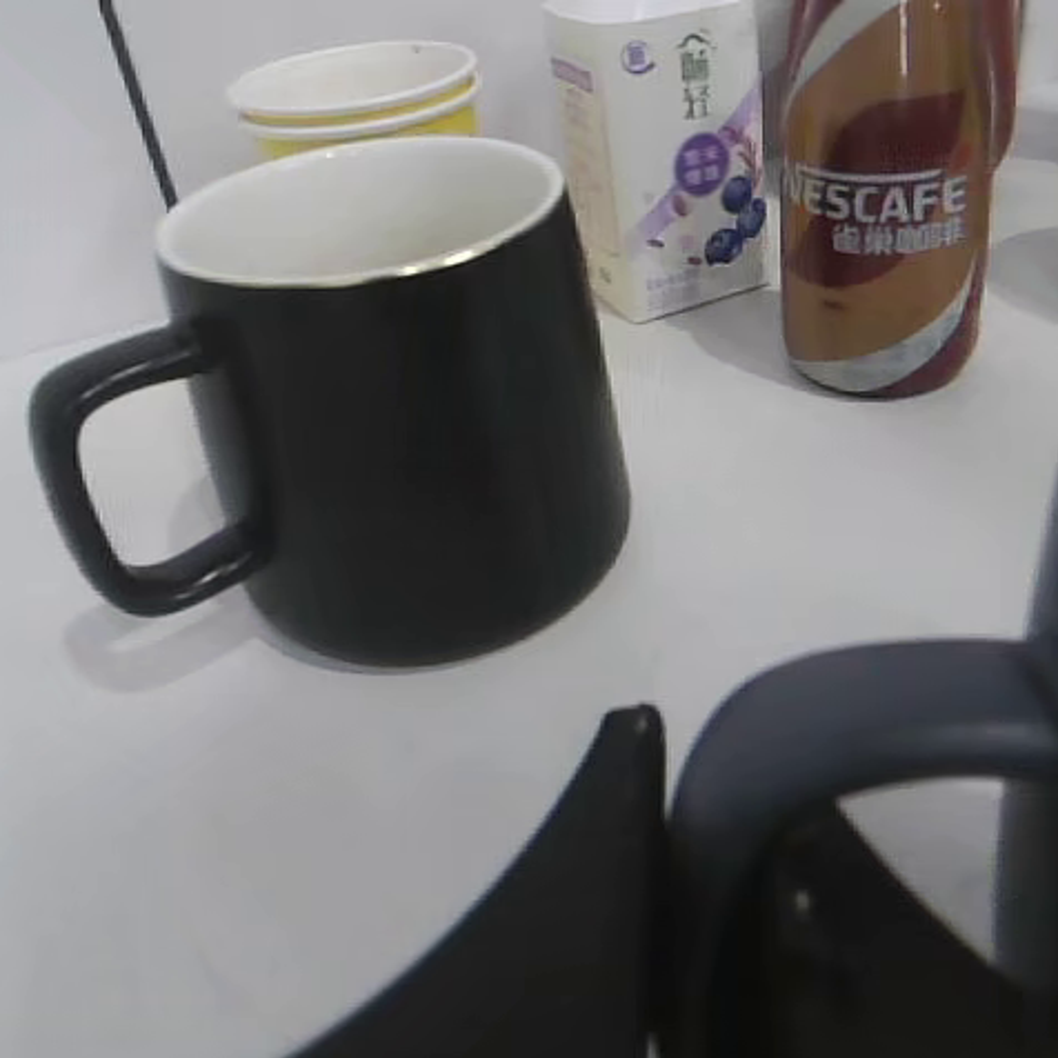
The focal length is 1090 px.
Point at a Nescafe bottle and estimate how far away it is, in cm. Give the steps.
Position in the image: (885, 183)
Endpoints: (783, 198), (990, 198)
Size in the image = 990 - 783 = 207 px
Physical size ≈ 5.4 cm
Depth = focal length × physical size / size in the image = 1090 × 5.4 / 207 = 28.4 cm
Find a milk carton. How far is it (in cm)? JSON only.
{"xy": [654, 76], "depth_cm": 32.5}
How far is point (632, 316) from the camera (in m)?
0.362
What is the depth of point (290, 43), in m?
0.373
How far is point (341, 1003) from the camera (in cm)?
16.9
